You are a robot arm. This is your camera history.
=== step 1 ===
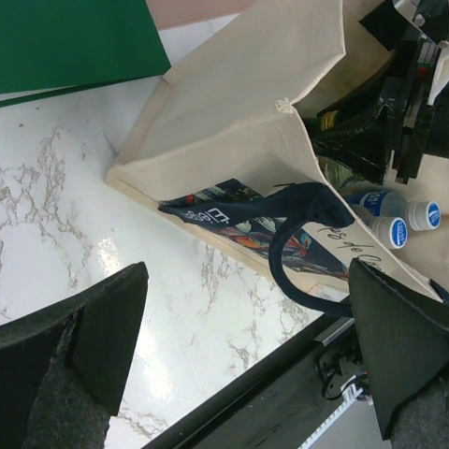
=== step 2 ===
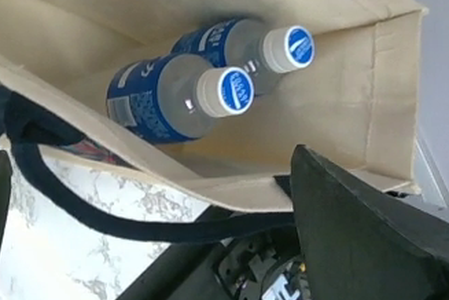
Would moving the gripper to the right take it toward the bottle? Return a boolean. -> True
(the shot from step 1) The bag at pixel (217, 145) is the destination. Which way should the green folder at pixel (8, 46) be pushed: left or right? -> Right
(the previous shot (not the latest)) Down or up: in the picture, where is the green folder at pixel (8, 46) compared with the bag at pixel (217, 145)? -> Up
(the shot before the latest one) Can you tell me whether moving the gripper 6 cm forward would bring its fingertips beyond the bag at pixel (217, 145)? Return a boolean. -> False
